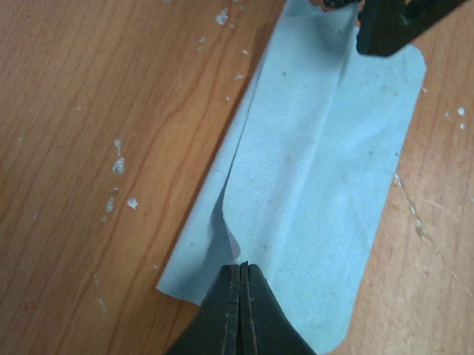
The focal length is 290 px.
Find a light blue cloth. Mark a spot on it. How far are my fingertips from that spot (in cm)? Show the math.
Where the fingertips would meet: pixel (238, 284), depth ≈ 9.5 cm
Light blue cloth: pixel (290, 203), depth ≈ 11.0 cm
Ahead = object depth − fingertip depth = 11.0 − 9.5 = 1.5 cm
Right of the fingertips ≈ 2.0 cm
Down from the fingertips ≈ -2.6 cm
Total distance = √(ahead² + right² + down²) = √(1.5² + 2.0² + (-2.6)²) = 3.6 cm
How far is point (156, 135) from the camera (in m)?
0.121
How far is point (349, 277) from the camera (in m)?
0.107
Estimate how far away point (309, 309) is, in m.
0.104
